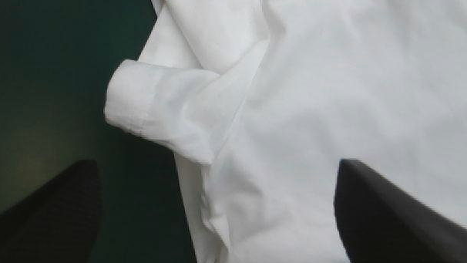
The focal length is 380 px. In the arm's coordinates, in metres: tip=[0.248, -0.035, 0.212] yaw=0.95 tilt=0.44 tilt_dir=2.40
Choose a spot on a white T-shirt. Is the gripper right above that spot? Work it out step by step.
White T-shirt: at (307, 46)
Going straight down, the gripper lands at: (210, 154)
Offset right in the image ≈ 0.070 m
Offset up in the image ≈ 0.069 m
Image right, in the arm's axes = (cos(yaw), sin(yaw)) = (cos(0.95), sin(0.95)) = (0.582, 0.813)
Image up, in the arm's axes = (-sin(yaw), cos(yaw)) = (-0.813, 0.582)
Move = offset right * image right + offset up * image up = 0.070 * (0.582, 0.813) + 0.069 * (-0.813, 0.582) = (-0.015, 0.097) m
Target = tip + move = (0.248, -0.035) + (-0.015, 0.097) = (0.233, 0.062) m
Length of the move = sqrt((-0.015)^2 + 0.097^2) = 0.098 m
Lined up (within 0.02 m)? 0.098 >= 0.02, so no
